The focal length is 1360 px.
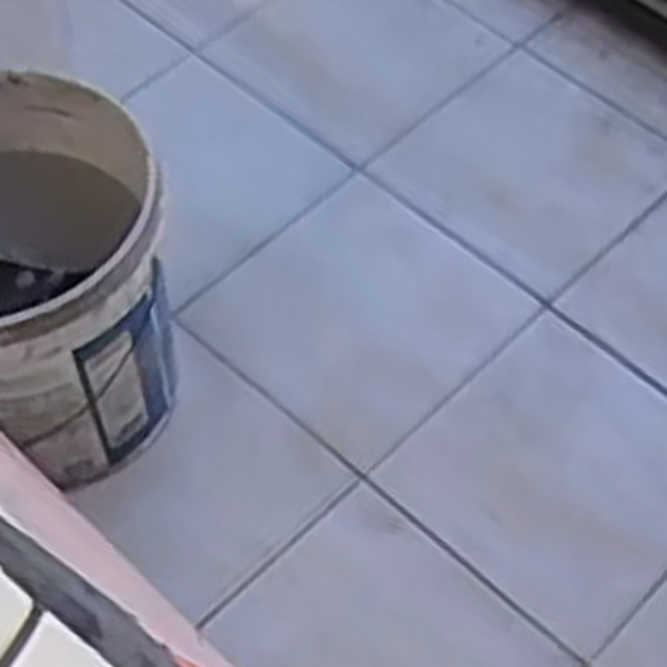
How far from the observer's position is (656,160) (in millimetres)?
1673

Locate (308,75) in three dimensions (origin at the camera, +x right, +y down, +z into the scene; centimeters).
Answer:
(-3.6, -37.6, 199.0)

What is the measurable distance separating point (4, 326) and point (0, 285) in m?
0.146

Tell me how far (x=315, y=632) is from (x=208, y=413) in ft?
0.850

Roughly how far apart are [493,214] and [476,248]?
0.204 ft

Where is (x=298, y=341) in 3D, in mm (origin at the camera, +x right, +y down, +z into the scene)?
(-38, 10, 1542)

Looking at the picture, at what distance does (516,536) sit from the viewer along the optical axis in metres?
1.391

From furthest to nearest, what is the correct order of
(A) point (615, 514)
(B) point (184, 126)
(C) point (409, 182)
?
(B) point (184, 126) > (C) point (409, 182) > (A) point (615, 514)

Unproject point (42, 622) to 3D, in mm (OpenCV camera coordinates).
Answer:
(-57, 57, 275)

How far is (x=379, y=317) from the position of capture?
157.4 cm

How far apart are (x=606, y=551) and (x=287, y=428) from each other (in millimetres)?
360

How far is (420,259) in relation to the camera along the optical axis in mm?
1634

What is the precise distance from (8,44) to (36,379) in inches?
29.53

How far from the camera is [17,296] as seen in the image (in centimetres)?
129.7

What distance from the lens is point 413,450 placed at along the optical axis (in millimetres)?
1458

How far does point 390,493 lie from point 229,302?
29.9 cm

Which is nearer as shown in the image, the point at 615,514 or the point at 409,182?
the point at 615,514

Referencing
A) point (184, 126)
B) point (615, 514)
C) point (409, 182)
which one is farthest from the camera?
point (184, 126)

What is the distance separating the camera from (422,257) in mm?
1634

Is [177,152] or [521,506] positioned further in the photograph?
[177,152]

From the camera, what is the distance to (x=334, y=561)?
1.405 metres

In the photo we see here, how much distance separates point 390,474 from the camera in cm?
144.1
